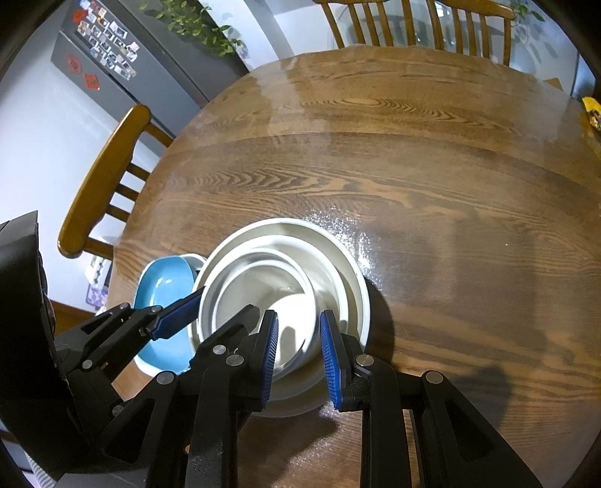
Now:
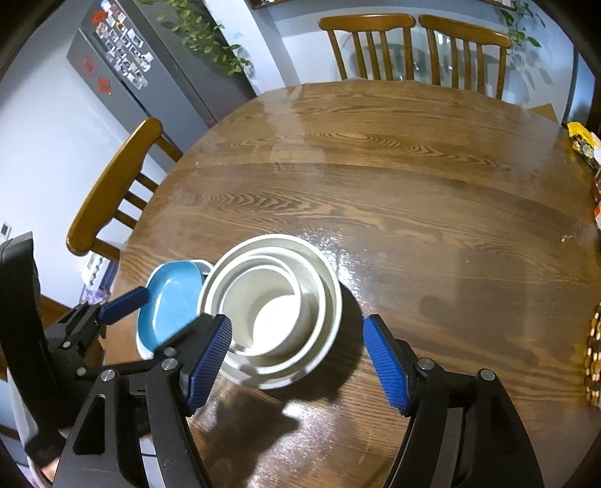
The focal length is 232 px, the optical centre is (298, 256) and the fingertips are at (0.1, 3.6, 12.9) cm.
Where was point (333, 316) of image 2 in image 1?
[359, 317]
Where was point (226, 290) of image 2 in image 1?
[219, 294]
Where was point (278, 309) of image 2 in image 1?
[291, 310]
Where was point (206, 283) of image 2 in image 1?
[197, 281]
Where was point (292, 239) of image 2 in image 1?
[297, 223]
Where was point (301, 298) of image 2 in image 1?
[315, 297]
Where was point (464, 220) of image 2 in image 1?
[496, 195]
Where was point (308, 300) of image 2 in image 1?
[324, 299]
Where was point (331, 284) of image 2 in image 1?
[352, 277]
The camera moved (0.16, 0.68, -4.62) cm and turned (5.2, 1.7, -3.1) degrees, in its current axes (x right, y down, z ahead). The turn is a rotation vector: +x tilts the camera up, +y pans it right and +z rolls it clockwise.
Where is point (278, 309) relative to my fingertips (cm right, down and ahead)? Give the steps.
In image 1: (291, 310)
Lens distortion: small
Corrected for the turn = (291, 310) rotated by (-5.2, -1.7, 3.1) degrees = (280, 332)
Disparity in y = 332 - 309 = 23 px
Pixels from centre = 332 - 256 = 76 px
Depth = (focal length * move down - pixels from centre * move ahead) / disparity = (232 * 0.68 - 76 * (-4.62)) / 23 = (157.76 - (-351.12)) / 23 = 508.88 / 23 = 22.1 cm
Right of the camera = (x - centre x) * depth / focal length = (278 - 298) * 22.1 / 232 = -1.9 cm
Down from the camera = (y - centre y) * depth / focal length = (309 - 256) * 22.1 / 232 = 5.0 cm
Offset = (right, down, depth) - fingertips = (-1.9, 5.0, 22.1) - (0.1, 3.6, 12.9) = (-2.0, 1.4, 9.2) cm
If I closed now, would that point be between the fingertips? no
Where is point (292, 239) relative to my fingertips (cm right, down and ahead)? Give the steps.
In image 1: (297, 223)
Lens distortion: small
Corrected for the turn = (297, 223) rotated by (-5.2, -1.7, 3.1) degrees = (291, 244)
Disparity in y = 244 - 239 = 5 px, too small to triangulate
Depth by eye ≈ 21.1 cm
Right of the camera = (x - centre x) * depth / focal length = (292 - 298) * 21.1 / 232 = -0.5 cm
Down from the camera = (y - centre y) * depth / focal length = (239 - 256) * 21.1 / 232 = -1.5 cm
Offset = (right, down, depth) - fingertips = (-0.5, -1.5, 21.1) - (0.1, 3.6, 12.9) = (-0.6, -5.1, 8.2) cm
If I closed now, would that point be between the fingertips? no
